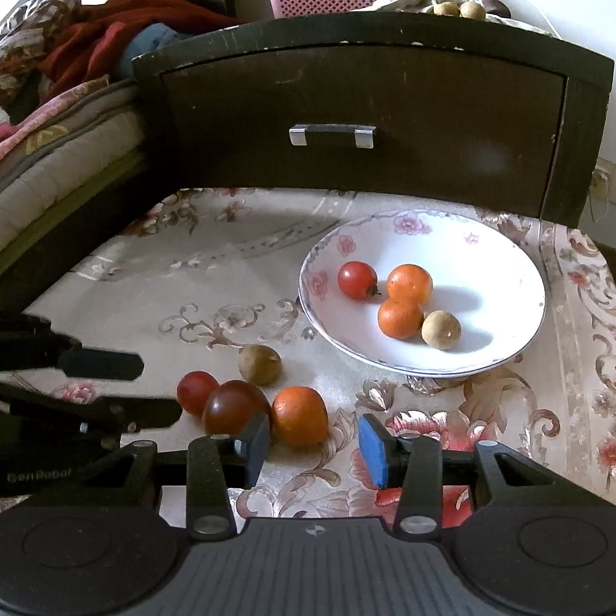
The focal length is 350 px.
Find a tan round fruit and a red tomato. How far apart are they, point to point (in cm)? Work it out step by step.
Tan round fruit: pixel (440, 329), depth: about 21.6 cm
Red tomato: pixel (356, 280), depth: about 26.0 cm
Gap across the image: about 6.2 cm
Depth gap = 26.0 - 21.6 = 4.4 cm
Distance = sqrt(gap across the image^2 + depth gap^2) = sqrt(6.2^2 + 4.4^2) = 7.6 cm
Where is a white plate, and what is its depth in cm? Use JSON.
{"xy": [497, 257], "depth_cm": 26.5}
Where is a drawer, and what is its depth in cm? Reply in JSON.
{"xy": [363, 119], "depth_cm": 30.9}
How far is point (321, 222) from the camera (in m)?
0.364
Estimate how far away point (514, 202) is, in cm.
30.9
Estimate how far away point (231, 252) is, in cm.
35.0
